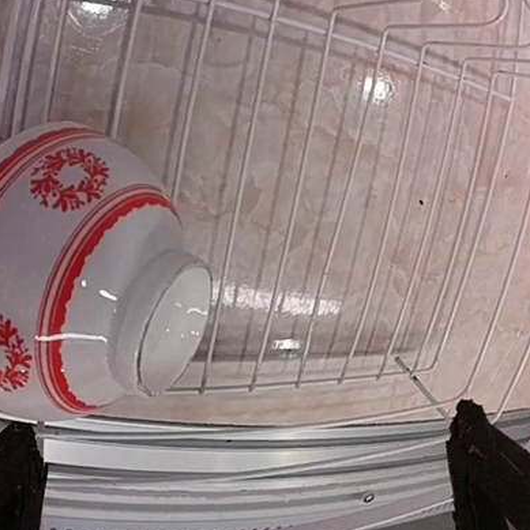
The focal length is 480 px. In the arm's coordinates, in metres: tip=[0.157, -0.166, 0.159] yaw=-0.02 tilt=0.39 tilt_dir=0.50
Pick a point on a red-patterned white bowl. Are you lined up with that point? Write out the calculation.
Red-patterned white bowl: pixel (70, 299)
Going straight down, the gripper lands at: (177, 330)
Offset right in the image ≈ -0.031 m
Offset up in the image ≈ 0.019 m
Image right, in the arm's axes = (cos(yaw), sin(yaw)) = (cos(-0.02), sin(-0.02)) = (1.000, -0.020)
Image up, in the arm's axes = (-sin(yaw), cos(yaw)) = (0.020, 1.000)
Move = offset right × image right + offset up × image up = -0.031 × (1.000, -0.020) + 0.019 × (0.020, 1.000) = (-0.031, 0.020) m
Goal = tip + move = (0.157, -0.166) + (-0.031, 0.020) = (0.126, -0.146) m
Distance to move = √((-0.031)² + 0.020²) = 0.037 m
Lined up (within 0.02 m)? 0.037 ≥ 0.02, so no
